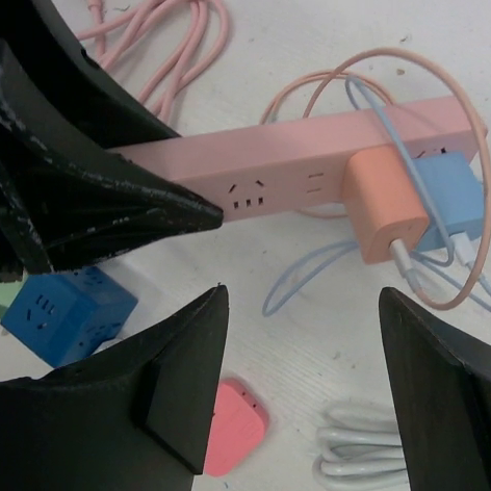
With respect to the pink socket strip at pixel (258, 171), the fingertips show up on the right side of the frame.
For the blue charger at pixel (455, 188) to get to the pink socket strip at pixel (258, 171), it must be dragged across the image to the left.
